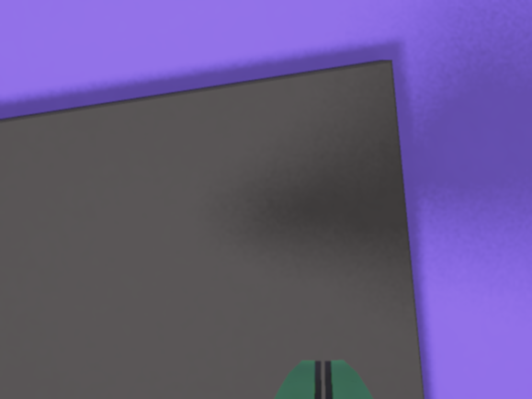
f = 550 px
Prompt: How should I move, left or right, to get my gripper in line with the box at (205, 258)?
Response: Left

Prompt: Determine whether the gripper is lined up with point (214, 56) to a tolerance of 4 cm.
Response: No

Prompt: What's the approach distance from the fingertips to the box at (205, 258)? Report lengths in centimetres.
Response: 6.6 cm

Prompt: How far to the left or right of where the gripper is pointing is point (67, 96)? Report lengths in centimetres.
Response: Left: 10.5 cm

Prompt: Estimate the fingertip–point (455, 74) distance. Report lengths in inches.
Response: 5.2 in

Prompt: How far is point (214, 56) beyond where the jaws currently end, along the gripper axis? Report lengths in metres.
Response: 0.103 m

